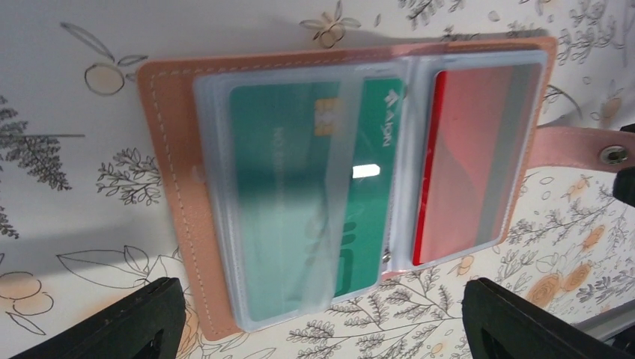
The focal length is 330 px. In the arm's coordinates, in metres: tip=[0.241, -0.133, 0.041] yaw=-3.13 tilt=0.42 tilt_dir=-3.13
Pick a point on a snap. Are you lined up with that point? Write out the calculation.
Snap: pixel (614, 154)
Where the gripper would land: (299, 253)
Error right in the picture ≈ 0.155 m
Error up in the picture ≈ 0.014 m
Picture right, in the arm's axes = (cos(yaw), sin(yaw)) = (cos(-3.13), sin(-3.13)) = (-1.000, -0.012)
Picture up, in the arm's axes = (-sin(yaw), cos(yaw)) = (0.012, -1.000)
Move = error right * picture right + error up * picture up = 0.155 * (-1.000, -0.012) + 0.014 * (0.012, -1.000) = (-0.155, -0.016) m
New position = tip + move = (0.241, -0.133) + (-0.155, -0.016) = (0.086, -0.149) m
Length of the move = sqrt((-0.155)^2 + (-0.016)^2) = 0.156 m
Lined up (within 0.02 m)? 0.156 >= 0.02, so no
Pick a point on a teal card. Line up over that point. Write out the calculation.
Teal card: pixel (299, 186)
Where the gripper would land: (299, 253)
Error right in the picture ≈ 0.000 m
Error up in the picture ≈ 0.027 m
Picture right, in the arm's axes = (cos(yaw), sin(yaw)) = (cos(-3.13), sin(-3.13)) = (-1.000, -0.012)
Picture up, in the arm's axes = (-sin(yaw), cos(yaw)) = (0.012, -1.000)
Move = error right * picture right + error up * picture up = 0.000 * (-1.000, -0.012) + 0.027 * (0.012, -1.000) = (0.000, -0.027) m
New position = tip + move = (0.241, -0.133) + (0.000, -0.027) = (0.241, -0.160) m
Length of the move = sqrt(0.000^2 + (-0.027)^2) = 0.027 m
Lined up to begin with (within 0.02 m)? 0.027 >= 0.02, so no
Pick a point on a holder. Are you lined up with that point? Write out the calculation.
Holder: pixel (168, 186)
Where the gripper would land: (299, 253)
Error right in the picture ≈ -0.037 m
Error up in the picture ≈ 0.030 m
Picture right, in the arm's axes = (cos(yaw), sin(yaw)) = (cos(-3.13), sin(-3.13)) = (-1.000, -0.012)
Picture up, in the arm's axes = (-sin(yaw), cos(yaw)) = (0.012, -1.000)
Move = error right * picture right + error up * picture up = -0.037 * (-1.000, -0.012) + 0.030 * (0.012, -1.000) = (0.037, -0.030) m
New position = tip + move = (0.241, -0.133) + (0.037, -0.030) = (0.278, -0.163) m
Length of the move = sqrt(0.037^2 + (-0.030)^2) = 0.048 m
Lined up (within 0.02 m)? 0.048 >= 0.02, so no
